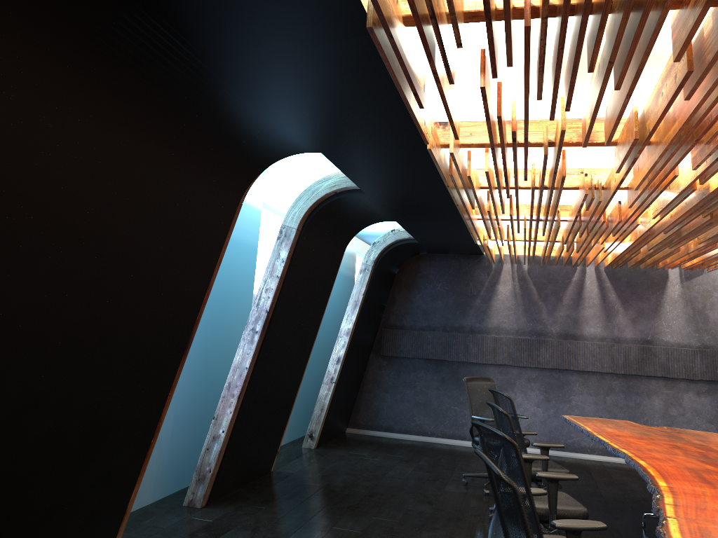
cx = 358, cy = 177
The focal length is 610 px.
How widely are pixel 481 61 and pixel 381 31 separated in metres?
0.63

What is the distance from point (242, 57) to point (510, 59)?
1358mm

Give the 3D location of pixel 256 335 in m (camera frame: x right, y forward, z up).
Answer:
(-0.99, 6.00, -1.55)

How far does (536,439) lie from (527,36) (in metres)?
8.77

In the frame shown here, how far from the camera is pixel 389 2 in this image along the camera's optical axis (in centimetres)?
250

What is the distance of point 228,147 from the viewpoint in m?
4.31

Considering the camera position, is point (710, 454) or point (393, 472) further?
point (393, 472)

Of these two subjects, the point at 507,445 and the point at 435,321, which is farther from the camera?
the point at 435,321

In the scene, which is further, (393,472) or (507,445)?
(393,472)

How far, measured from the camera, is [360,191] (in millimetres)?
6213

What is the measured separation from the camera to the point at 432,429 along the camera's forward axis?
10.0 meters

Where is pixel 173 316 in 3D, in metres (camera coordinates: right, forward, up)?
(-1.33, 4.40, -1.00)

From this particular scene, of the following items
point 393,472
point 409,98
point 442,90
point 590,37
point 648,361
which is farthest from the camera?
point 648,361

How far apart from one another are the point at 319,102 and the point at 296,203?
263 cm

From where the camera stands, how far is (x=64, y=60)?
2851 mm

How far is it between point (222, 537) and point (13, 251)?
10.9ft

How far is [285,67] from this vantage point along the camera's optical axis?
3.27 meters

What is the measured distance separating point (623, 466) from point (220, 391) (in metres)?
6.03

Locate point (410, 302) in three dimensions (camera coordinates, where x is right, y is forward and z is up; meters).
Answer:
(0.89, 10.62, -2.17)

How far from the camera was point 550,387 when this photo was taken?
974cm

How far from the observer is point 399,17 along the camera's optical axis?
2697 millimetres

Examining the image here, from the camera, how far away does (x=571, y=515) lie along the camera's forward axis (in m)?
4.31

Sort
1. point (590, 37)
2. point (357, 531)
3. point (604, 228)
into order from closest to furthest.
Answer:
point (590, 37)
point (357, 531)
point (604, 228)
